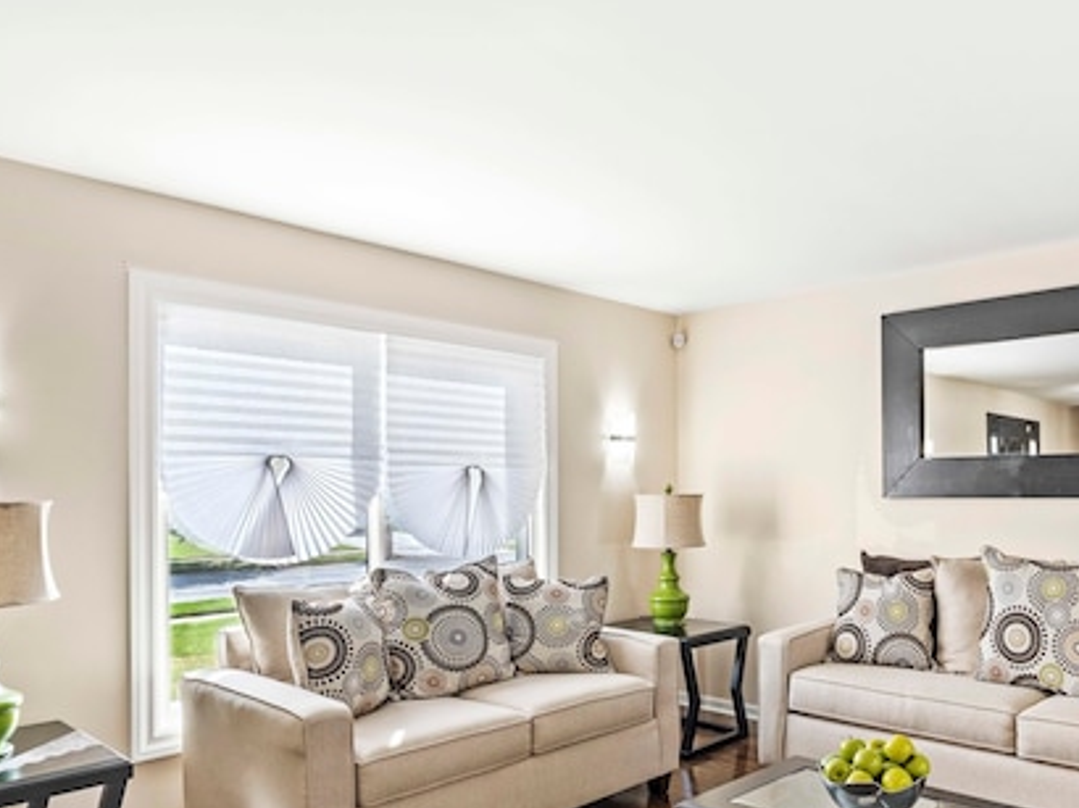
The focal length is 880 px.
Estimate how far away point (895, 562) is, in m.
4.137
